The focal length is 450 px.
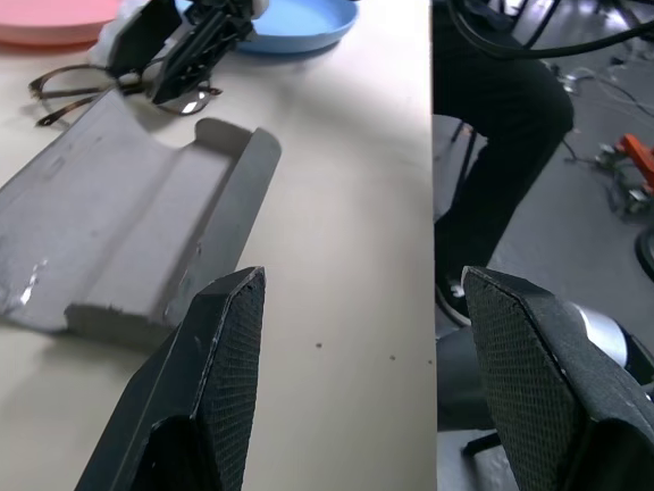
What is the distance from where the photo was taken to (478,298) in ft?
0.326

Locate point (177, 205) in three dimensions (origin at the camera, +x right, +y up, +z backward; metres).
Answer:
(-0.088, 0.024, -0.263)

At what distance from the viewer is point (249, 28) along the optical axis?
0.329 m

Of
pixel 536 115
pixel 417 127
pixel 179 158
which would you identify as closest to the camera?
pixel 179 158

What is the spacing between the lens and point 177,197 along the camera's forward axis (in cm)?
26.9

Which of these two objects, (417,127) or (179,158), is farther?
(417,127)

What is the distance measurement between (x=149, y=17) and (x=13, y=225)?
199mm

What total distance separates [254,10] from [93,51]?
5.22 inches

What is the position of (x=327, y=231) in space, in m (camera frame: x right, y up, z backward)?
(0.000, 0.009, -0.274)

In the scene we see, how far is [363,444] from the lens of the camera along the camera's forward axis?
189 millimetres

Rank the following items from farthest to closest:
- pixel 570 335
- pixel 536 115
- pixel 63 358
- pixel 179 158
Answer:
pixel 536 115 → pixel 179 158 → pixel 63 358 → pixel 570 335

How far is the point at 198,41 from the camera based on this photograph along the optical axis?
303mm

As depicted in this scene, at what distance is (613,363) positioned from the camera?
0.219 ft

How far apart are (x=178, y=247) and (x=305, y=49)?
0.904 ft

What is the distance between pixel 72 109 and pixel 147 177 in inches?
3.88

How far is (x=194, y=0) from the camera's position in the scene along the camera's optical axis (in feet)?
1.003

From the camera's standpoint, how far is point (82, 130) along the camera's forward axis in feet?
0.829

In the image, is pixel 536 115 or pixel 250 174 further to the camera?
pixel 536 115

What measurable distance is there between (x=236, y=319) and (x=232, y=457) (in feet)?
0.074

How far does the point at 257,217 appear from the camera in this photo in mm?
274

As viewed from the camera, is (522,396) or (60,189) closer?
(522,396)

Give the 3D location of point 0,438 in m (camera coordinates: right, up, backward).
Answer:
(-0.126, -0.074, -0.170)

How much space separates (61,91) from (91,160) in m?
0.120
